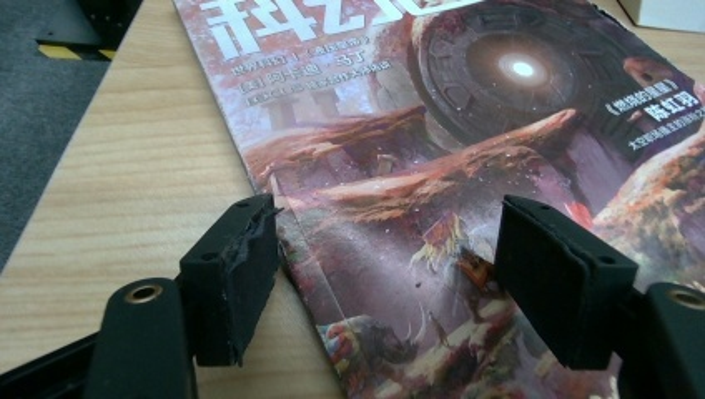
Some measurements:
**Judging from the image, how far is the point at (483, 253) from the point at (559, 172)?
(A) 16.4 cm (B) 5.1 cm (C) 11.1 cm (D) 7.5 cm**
(B) 5.1 cm

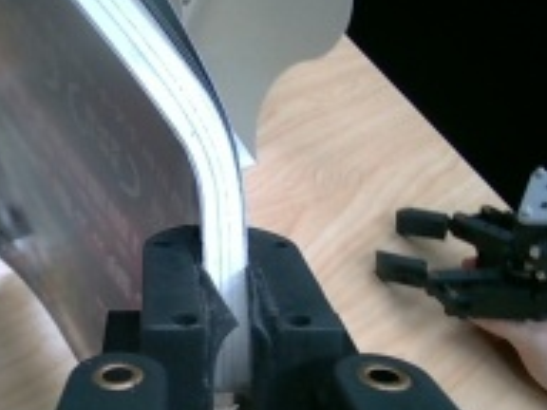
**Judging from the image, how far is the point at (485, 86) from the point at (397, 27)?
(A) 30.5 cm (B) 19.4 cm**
(B) 19.4 cm

